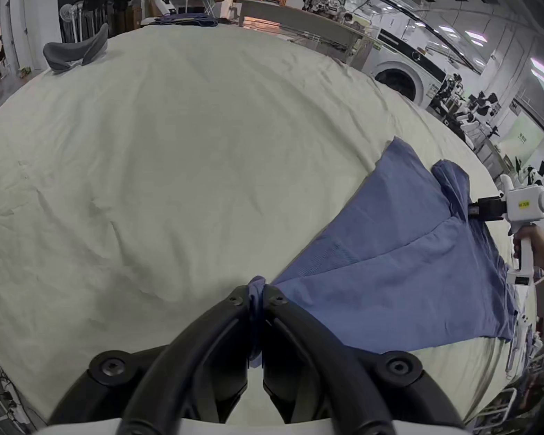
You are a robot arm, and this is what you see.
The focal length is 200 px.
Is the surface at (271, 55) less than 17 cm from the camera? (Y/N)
N

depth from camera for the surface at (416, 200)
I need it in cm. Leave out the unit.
25.5

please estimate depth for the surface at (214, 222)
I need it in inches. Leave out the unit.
6.3

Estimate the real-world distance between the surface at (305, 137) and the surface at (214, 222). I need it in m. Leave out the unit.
0.166

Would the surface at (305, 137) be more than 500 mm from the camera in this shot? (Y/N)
N

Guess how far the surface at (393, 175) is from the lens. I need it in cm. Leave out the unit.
26.2

